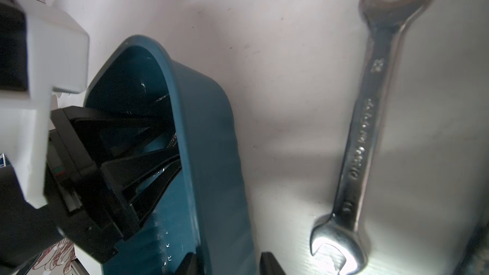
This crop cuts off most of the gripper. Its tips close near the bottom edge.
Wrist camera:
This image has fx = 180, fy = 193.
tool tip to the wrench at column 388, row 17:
13.6 centimetres.
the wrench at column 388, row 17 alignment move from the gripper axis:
Right 7.6 centimetres and up 10.4 centimetres.
